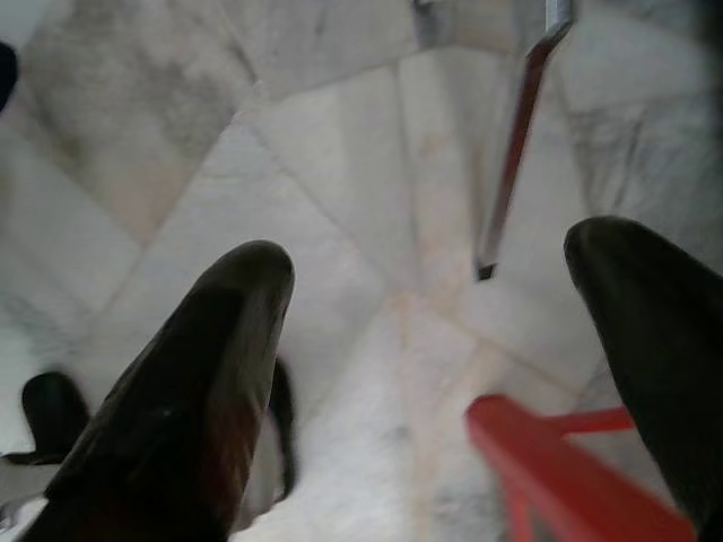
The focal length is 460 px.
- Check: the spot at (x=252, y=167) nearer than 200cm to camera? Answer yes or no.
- yes
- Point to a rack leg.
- (x=514, y=147)
